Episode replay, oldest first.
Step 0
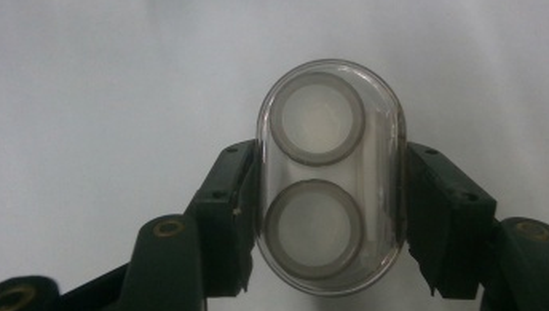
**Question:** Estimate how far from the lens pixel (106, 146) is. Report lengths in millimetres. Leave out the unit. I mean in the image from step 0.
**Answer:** 153

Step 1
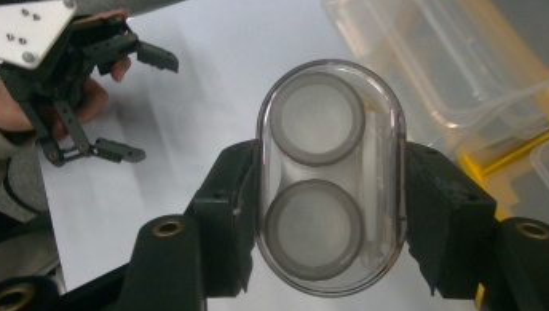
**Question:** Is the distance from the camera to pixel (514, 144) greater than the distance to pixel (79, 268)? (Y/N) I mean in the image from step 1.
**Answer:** N

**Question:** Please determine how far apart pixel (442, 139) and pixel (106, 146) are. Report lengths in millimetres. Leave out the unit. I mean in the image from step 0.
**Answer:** 142

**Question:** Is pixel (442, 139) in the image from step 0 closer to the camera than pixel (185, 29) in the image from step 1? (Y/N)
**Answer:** Y

